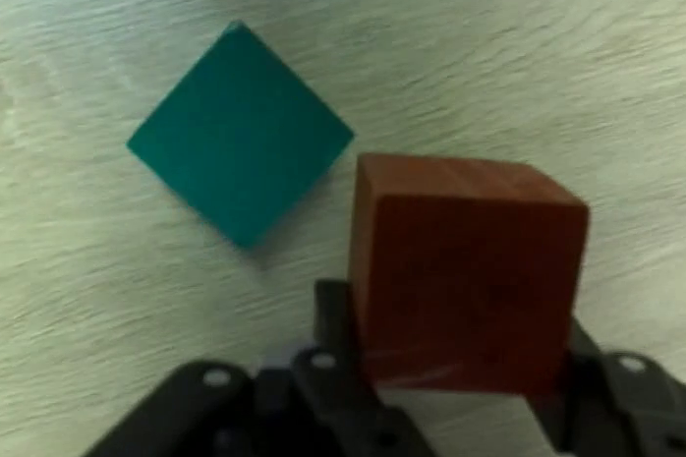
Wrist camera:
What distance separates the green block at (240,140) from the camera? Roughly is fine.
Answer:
Approximately 22 centimetres.
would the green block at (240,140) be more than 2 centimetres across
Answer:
Yes.
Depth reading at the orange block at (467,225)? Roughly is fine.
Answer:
Approximately 13 centimetres.
